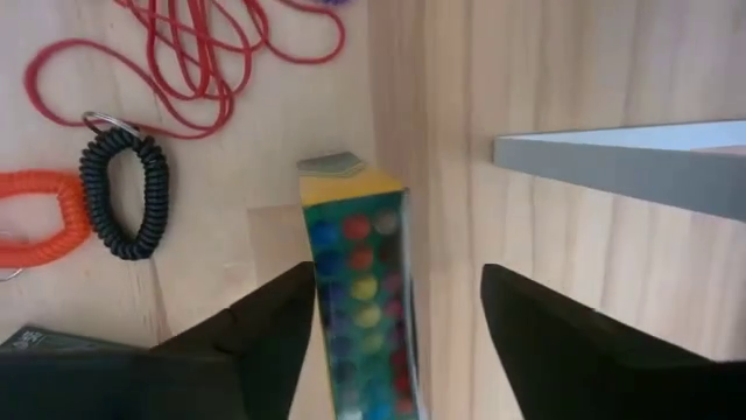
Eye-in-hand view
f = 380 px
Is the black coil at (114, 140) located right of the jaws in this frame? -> No
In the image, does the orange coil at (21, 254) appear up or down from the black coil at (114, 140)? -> down
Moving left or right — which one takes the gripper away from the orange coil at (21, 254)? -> right
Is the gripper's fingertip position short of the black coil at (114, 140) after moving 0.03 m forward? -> Yes
